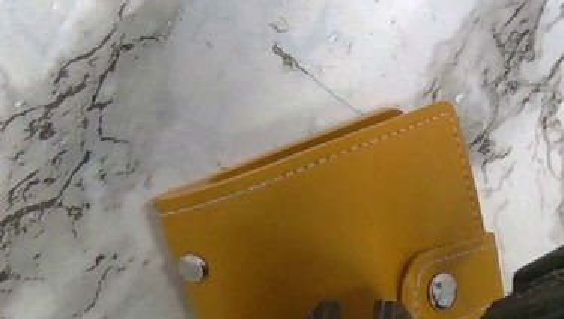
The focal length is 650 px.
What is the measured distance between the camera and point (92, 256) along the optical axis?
0.459 ft

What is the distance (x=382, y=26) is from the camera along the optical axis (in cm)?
17.8

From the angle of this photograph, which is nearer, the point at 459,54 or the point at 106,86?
the point at 106,86

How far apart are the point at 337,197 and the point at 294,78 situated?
33mm

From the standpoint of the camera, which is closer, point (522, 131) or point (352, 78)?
point (352, 78)

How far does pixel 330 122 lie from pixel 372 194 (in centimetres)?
2.5

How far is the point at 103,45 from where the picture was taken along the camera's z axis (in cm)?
14.3

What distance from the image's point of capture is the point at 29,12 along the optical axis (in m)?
0.14

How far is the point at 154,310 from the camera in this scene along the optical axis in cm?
14.5

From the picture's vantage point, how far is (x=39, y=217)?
0.445 ft

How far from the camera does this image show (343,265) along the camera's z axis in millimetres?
151

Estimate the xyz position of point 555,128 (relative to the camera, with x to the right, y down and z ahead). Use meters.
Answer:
(0.093, -0.011, 0.213)

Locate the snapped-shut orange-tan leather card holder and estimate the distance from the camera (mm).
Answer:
(336, 211), 150 mm

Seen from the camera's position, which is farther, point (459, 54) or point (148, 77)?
point (459, 54)

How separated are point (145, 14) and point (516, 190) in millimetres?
124

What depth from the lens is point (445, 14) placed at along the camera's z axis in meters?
0.19

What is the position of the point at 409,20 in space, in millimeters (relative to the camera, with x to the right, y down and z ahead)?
(36, -38, 182)
